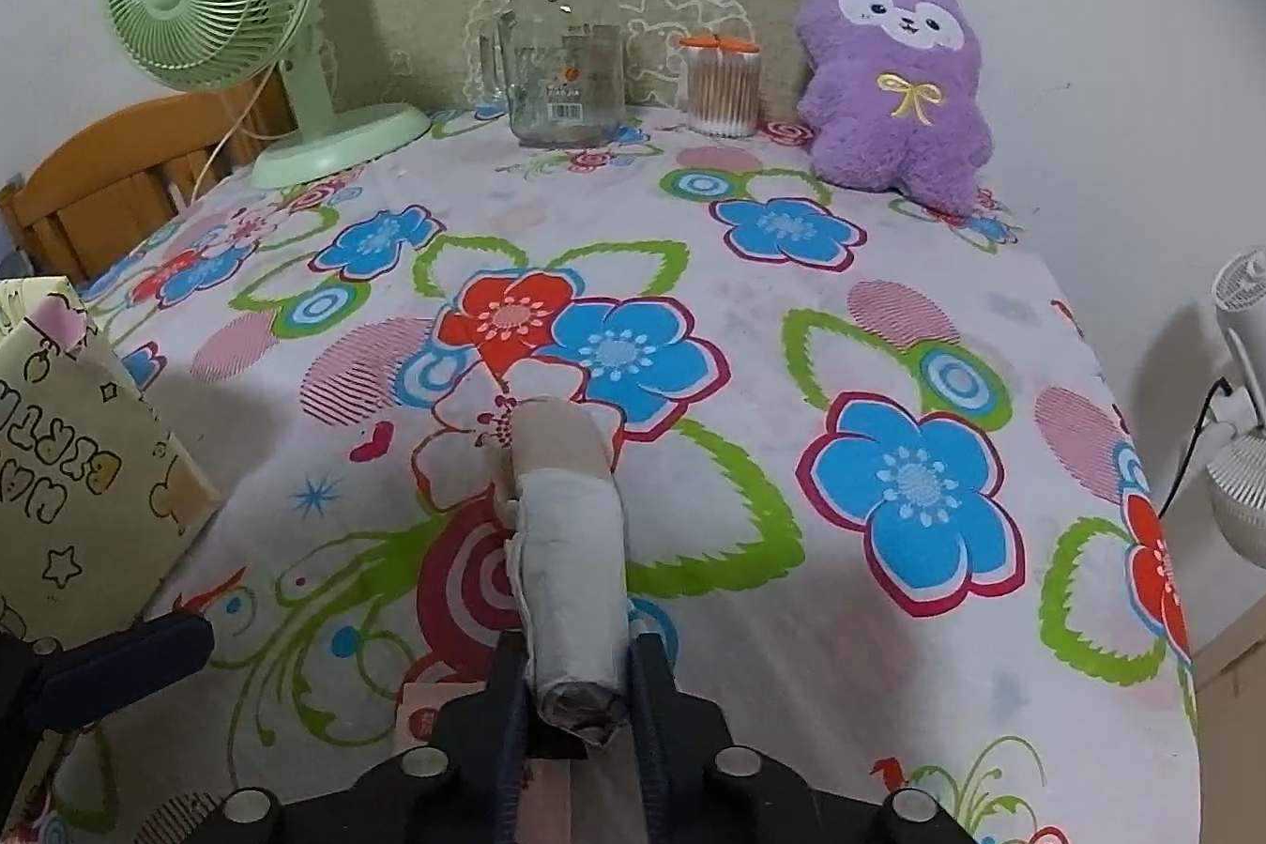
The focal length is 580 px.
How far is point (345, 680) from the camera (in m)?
0.136
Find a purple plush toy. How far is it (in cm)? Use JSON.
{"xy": [902, 80], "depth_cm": 24.4}
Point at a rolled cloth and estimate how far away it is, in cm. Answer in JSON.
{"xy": [569, 586], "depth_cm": 11.9}
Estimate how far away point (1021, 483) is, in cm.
15.6
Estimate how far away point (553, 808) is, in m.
0.108
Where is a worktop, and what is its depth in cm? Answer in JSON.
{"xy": [909, 331], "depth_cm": 20.6}
